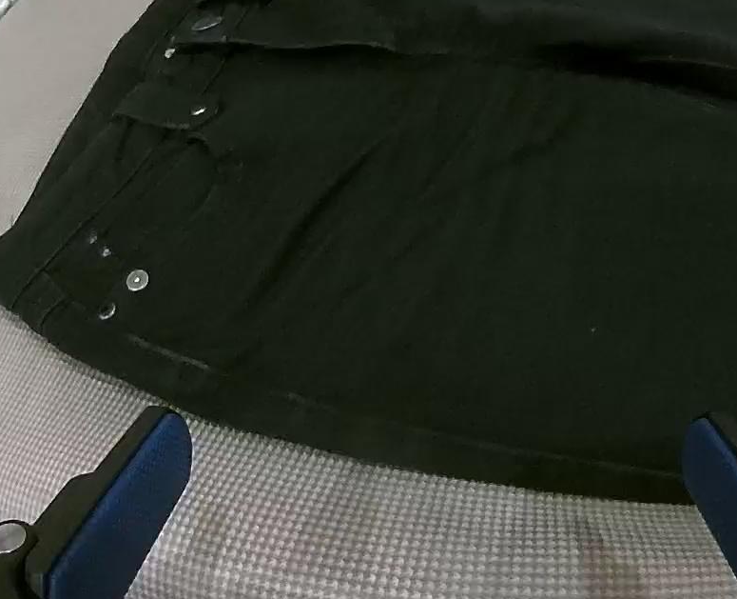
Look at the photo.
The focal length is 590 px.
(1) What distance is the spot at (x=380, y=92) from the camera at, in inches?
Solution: 10.3
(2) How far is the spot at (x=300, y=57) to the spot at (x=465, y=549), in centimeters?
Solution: 23.8
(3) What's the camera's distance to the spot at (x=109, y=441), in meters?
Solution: 0.208
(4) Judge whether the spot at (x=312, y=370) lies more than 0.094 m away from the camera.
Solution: Yes.
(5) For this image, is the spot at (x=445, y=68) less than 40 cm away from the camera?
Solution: Yes.
